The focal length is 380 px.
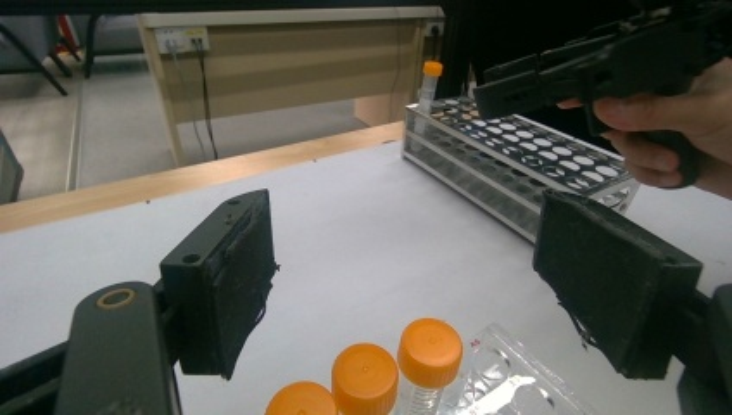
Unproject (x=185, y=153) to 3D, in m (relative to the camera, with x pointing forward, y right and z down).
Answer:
(1.692, -0.816, -0.246)

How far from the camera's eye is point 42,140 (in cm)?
208.6

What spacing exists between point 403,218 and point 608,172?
19.6 centimetres

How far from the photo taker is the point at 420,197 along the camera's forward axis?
0.429 meters

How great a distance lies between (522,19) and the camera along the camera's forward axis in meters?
1.269

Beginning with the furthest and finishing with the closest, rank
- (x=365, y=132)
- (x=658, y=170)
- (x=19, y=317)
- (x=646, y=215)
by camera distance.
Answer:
(x=365, y=132) → (x=646, y=215) → (x=19, y=317) → (x=658, y=170)

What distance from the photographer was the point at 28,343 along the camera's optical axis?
0.253 m

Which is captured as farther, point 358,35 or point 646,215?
point 358,35

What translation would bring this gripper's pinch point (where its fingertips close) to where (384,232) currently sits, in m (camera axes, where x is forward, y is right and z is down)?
(0.260, 0.008, 0.023)

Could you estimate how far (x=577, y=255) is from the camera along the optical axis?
8.8 cm

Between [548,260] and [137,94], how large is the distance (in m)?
3.354

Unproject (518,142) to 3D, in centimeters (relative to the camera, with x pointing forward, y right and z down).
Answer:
(38.6, 15.8, -6.7)

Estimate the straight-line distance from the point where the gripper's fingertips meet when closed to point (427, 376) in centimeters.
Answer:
5.3

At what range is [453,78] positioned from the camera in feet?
5.085

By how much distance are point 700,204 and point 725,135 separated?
0.311 meters

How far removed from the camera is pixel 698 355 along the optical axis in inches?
2.48

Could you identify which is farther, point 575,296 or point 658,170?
point 658,170

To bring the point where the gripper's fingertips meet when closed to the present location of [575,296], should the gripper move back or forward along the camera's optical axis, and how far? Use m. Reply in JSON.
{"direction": "back", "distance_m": 0.022}

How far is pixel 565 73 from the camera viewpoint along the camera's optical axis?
212mm

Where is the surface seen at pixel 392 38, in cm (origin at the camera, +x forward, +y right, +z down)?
(171.4, 12.4, -77.3)

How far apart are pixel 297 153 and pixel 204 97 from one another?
3.515ft

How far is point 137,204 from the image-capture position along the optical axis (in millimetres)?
394

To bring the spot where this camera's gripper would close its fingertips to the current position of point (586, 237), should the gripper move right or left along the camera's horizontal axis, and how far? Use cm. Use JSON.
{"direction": "right", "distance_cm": 4.1}

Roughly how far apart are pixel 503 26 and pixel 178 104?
1255 mm

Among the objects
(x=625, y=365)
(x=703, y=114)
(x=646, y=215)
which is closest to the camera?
(x=625, y=365)

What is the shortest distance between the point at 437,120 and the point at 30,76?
158.58 inches

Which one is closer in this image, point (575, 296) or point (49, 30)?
point (575, 296)
